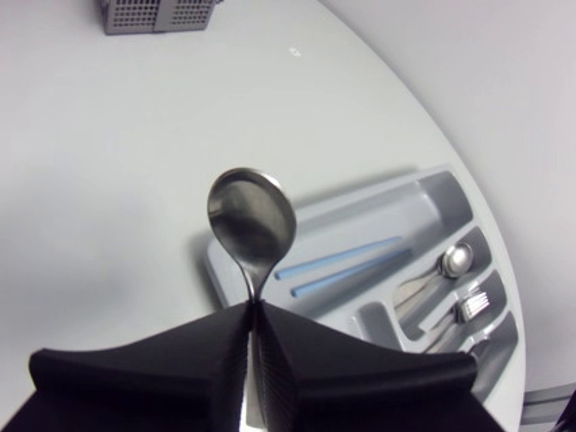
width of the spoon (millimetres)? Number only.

27

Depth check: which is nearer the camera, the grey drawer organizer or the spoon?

spoon

